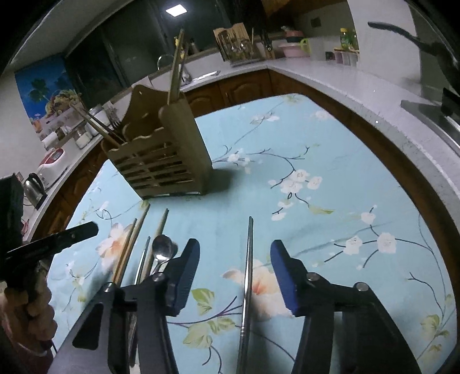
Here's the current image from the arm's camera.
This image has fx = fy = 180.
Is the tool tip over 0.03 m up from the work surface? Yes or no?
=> Yes
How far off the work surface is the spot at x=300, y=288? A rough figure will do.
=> 0.08 m
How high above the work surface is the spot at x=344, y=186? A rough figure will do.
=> 0.00 m
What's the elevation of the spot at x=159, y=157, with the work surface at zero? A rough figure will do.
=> 0.08 m
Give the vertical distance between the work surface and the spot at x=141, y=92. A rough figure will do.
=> 0.17 m
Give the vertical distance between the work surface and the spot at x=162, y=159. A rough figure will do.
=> 0.07 m
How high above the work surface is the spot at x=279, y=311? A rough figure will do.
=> 0.00 m
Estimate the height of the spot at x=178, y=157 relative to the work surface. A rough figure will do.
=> 0.07 m
